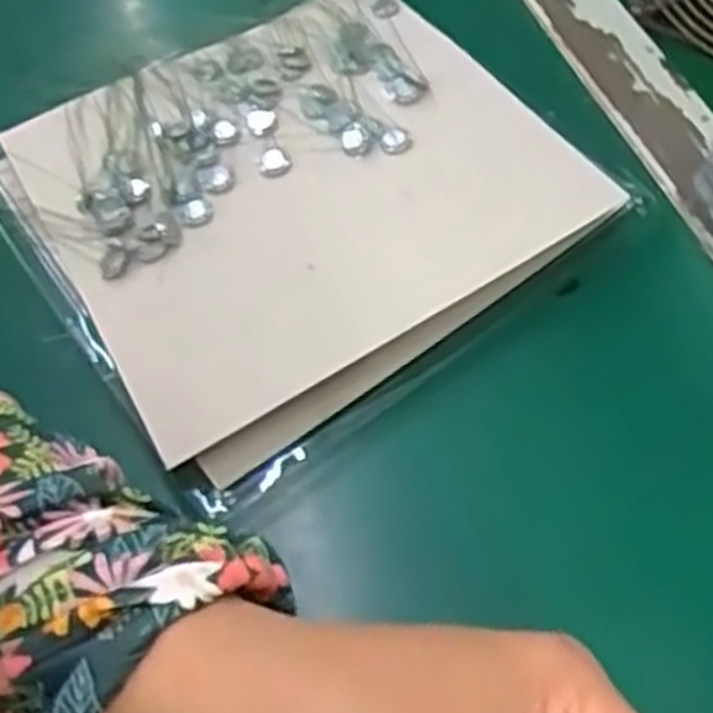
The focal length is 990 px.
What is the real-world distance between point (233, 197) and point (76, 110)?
3.36 inches

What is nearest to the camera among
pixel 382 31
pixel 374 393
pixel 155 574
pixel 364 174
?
pixel 155 574

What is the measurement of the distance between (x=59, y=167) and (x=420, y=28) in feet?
0.563

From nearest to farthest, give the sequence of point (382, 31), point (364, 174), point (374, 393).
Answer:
point (374, 393) < point (364, 174) < point (382, 31)

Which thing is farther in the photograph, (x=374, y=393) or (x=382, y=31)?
(x=382, y=31)

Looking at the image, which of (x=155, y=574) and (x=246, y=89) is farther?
(x=246, y=89)

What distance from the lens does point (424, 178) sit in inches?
15.17

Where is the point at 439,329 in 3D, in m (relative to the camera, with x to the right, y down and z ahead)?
(0.030, -0.010, 0.354)

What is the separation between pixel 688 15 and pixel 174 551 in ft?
1.137

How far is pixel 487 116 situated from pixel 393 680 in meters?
0.245

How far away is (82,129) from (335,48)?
0.373 ft

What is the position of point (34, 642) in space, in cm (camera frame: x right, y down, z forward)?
(-7.4, 6.5, 24.5)

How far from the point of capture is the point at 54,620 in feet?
0.799

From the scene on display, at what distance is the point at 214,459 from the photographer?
0.332m

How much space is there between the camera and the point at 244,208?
39.3cm

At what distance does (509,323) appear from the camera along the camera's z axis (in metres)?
0.366

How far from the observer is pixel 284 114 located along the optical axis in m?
0.407

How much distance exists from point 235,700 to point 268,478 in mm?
115

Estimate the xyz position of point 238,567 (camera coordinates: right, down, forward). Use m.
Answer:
(-0.028, 0.050, 0.249)

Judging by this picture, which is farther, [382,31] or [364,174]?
[382,31]

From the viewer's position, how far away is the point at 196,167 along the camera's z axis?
0.402 m

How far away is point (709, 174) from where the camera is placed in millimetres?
365

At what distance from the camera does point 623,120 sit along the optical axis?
1.346ft
